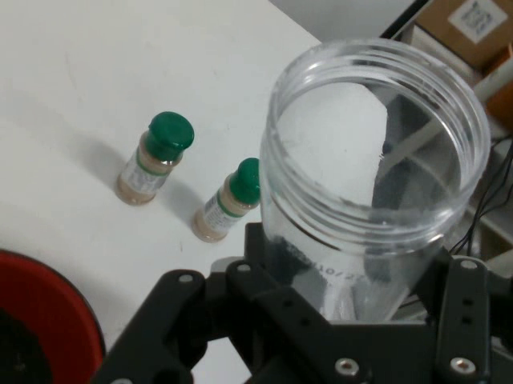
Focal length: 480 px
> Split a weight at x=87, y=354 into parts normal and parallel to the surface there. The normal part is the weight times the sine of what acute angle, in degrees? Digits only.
22
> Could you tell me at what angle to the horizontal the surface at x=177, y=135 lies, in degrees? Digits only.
3
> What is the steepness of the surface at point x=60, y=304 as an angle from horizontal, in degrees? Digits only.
68
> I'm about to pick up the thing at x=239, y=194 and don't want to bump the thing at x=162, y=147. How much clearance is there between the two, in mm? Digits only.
43
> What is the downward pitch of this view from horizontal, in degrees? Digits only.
46
